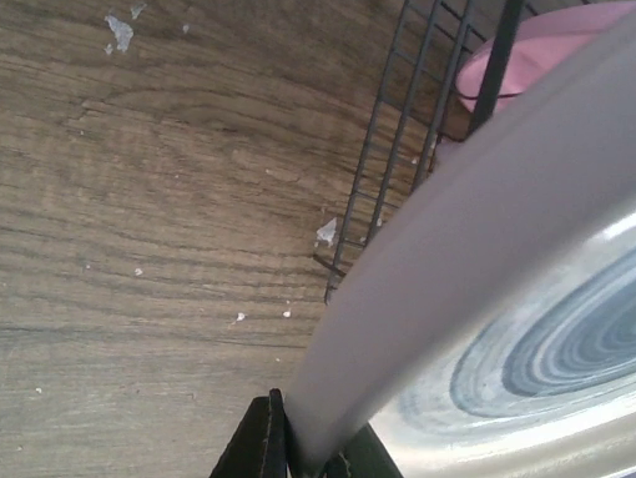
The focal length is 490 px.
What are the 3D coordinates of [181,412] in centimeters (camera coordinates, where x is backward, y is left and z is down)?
(-27.7, 7.9, 10.0)

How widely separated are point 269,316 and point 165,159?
11.5 cm

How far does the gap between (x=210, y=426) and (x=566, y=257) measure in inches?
10.96

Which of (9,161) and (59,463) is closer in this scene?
(9,161)

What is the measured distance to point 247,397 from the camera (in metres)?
0.302

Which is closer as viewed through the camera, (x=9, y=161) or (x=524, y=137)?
(x=524, y=137)

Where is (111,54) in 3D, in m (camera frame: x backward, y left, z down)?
(-0.226, 0.097, -0.086)

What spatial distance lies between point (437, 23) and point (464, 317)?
0.337 metres

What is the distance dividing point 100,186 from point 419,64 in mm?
205

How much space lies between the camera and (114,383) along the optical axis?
251mm

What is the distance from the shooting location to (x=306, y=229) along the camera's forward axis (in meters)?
0.308

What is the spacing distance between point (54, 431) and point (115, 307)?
68 millimetres

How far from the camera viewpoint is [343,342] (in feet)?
0.228

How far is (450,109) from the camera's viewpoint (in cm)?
36.8

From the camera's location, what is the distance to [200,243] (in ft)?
0.877

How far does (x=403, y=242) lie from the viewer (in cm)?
6.4

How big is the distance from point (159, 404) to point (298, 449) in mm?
217

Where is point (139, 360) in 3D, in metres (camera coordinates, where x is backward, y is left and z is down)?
(-0.257, 0.096, 0.065)

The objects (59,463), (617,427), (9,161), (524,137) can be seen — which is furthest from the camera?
(59,463)

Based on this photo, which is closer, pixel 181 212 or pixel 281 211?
pixel 181 212

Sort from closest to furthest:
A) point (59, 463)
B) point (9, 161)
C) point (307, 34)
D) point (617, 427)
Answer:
point (617, 427) < point (9, 161) < point (59, 463) < point (307, 34)

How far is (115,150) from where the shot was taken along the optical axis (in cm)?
23.4

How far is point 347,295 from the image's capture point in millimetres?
71
